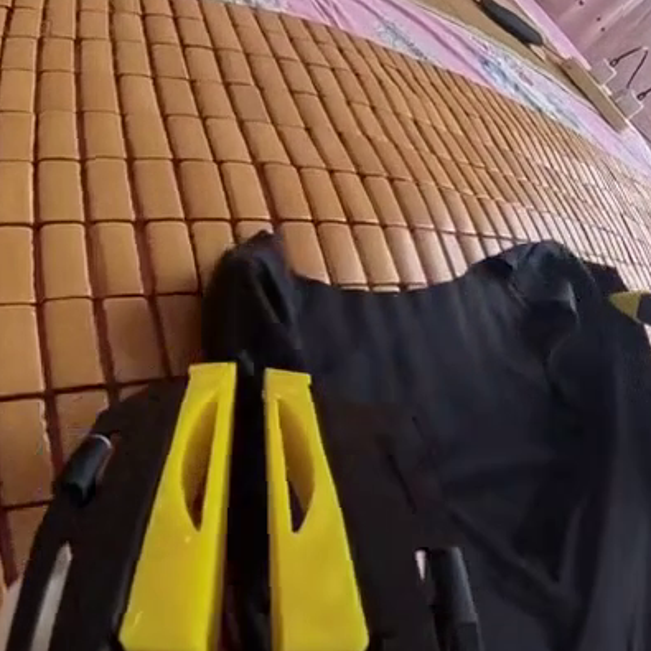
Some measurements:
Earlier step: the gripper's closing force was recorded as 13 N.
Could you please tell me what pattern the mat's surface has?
It has a grid of small rectangular tiles with dark gaps between them.
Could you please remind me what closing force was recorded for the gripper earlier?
The recorded closing force was 13 N.
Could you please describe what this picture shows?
A gripper with yellow fingers is at a piece of black fabric lying on a tan mat made of small rectangular tiles, with another yellow tip visible at the right edge.
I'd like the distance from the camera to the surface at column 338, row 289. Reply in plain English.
From where the picture was taken, the surface at column 338, row 289 is about 25.2 centimetres away.
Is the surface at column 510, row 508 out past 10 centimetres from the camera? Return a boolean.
True
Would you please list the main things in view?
Yellow gripper fingers, black fabric, a tan tiled mat, and pink patterned cloth.
